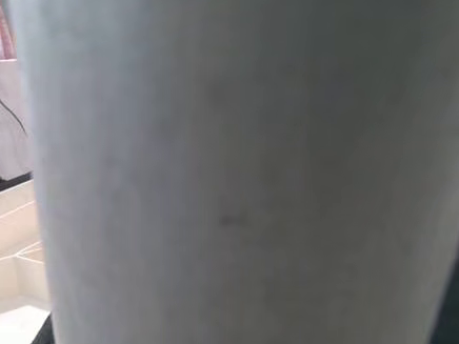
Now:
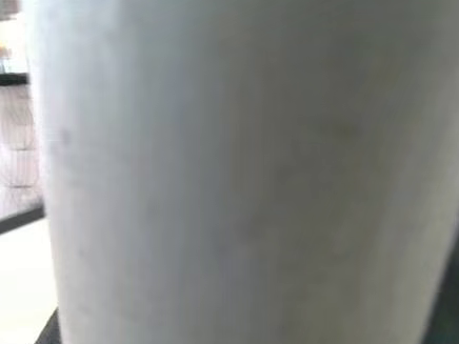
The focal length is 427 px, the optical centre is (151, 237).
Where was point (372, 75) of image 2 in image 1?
out of view
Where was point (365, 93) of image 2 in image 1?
out of view
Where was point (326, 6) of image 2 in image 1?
out of view
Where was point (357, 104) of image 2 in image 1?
out of view
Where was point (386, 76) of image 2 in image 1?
out of view
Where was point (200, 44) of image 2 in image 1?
out of view
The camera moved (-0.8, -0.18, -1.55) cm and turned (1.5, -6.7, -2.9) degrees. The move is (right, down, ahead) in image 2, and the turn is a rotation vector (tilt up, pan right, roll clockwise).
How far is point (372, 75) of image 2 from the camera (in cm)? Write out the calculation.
In image 1: out of view, so can't triangulate
Depth ≈ 3.9 cm
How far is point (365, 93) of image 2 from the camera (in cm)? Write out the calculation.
In image 1: out of view, so can't triangulate
Depth ≈ 3.9 cm
